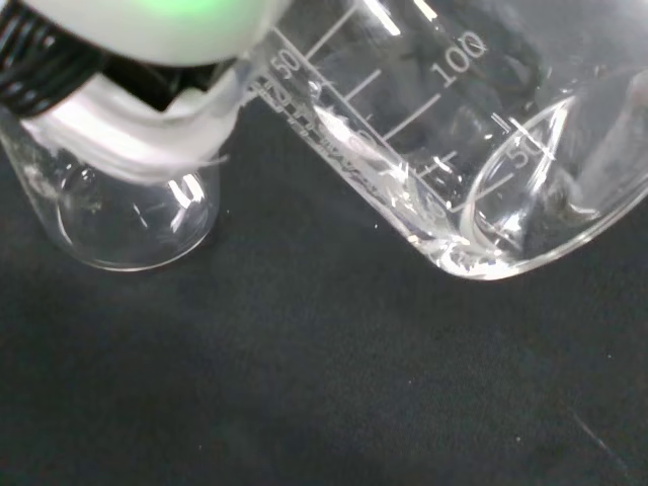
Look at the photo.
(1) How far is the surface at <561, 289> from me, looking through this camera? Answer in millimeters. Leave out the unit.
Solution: 240
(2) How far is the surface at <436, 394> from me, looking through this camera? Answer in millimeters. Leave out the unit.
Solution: 210
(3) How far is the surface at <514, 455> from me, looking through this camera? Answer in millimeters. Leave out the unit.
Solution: 203
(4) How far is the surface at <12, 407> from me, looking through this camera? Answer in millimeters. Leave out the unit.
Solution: 190
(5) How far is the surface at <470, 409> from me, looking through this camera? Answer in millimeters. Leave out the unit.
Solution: 209
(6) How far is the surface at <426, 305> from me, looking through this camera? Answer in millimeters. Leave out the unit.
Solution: 229
